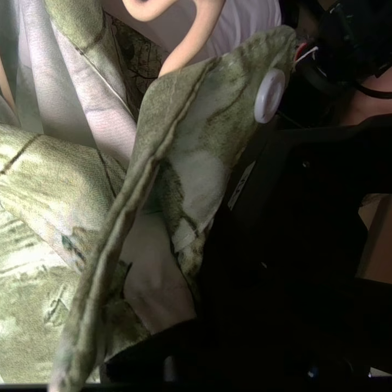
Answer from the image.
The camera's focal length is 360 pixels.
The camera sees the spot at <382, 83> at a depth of 43 cm.
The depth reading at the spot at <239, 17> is 53 cm.
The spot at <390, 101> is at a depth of 43 cm.
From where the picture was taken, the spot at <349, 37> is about 39 cm away.
